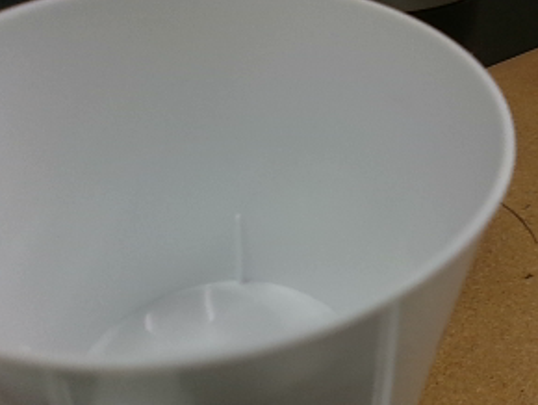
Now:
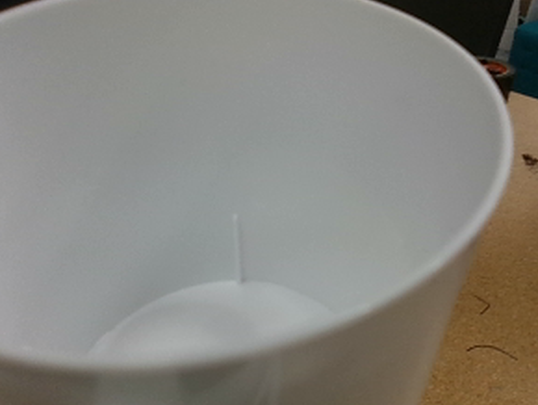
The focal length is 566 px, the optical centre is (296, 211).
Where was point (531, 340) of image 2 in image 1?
out of view
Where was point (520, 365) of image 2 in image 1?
out of view
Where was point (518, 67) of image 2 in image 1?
out of view
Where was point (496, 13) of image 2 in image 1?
out of view
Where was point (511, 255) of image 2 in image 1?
out of view
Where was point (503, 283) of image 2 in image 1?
out of view
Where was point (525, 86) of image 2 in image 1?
out of view
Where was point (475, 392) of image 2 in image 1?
out of view
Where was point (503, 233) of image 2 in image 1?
out of view
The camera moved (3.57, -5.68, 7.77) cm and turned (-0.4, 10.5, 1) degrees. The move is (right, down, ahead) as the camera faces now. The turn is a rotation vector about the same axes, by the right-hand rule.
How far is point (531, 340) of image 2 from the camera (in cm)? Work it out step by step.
Match in image 1: out of view, so can't triangulate
Depth ≈ 47.9 cm
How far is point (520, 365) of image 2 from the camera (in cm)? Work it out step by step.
Match in image 1: out of view, so can't triangulate
Depth ≈ 45.7 cm
